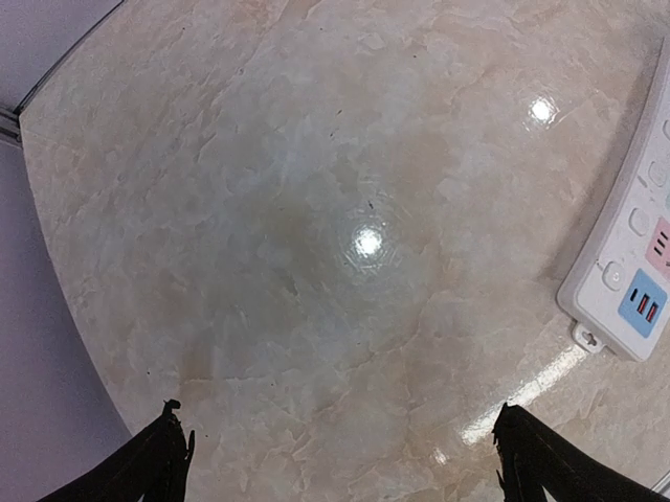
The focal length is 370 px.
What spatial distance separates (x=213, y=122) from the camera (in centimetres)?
27.0

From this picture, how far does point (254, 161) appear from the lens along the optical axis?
26.0 cm

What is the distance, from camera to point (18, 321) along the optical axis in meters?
0.253

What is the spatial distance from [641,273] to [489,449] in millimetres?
154

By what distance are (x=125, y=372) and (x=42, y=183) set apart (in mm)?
225

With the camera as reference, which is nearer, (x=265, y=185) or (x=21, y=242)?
(x=265, y=185)

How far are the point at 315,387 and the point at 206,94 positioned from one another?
243 mm

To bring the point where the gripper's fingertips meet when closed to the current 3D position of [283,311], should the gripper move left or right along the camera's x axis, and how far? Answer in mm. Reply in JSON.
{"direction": "left", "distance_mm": 37}

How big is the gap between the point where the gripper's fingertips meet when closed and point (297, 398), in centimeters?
15.5

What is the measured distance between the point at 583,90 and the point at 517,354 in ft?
0.676

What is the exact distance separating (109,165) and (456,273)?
0.303m

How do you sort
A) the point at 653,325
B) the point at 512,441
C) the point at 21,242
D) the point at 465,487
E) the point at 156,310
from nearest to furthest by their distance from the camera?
the point at 512,441, the point at 653,325, the point at 465,487, the point at 156,310, the point at 21,242

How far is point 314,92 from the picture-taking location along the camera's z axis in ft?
0.847

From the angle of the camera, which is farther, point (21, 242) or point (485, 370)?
point (21, 242)

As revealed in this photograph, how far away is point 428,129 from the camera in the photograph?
241 mm

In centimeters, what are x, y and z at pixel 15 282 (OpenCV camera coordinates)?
(-32.2, 3.1, 27.2)

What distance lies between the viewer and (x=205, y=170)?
0.267m

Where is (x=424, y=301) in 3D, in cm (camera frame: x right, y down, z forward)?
(5.6, 3.2, 23.1)

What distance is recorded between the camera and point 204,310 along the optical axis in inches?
10.07

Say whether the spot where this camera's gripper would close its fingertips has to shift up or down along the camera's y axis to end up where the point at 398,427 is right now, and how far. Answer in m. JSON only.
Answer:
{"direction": "down", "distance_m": 0.066}

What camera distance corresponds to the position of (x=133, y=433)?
258 mm

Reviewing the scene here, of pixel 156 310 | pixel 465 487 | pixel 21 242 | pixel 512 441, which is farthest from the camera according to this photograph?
pixel 21 242

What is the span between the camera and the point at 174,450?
0.279ft

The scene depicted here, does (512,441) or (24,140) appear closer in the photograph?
(512,441)

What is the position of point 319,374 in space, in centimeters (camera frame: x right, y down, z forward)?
(-1.1, 8.2, 23.8)

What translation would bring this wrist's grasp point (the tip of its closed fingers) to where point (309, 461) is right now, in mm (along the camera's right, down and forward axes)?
(-20, 98, 138)

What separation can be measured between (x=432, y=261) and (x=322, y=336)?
87 millimetres
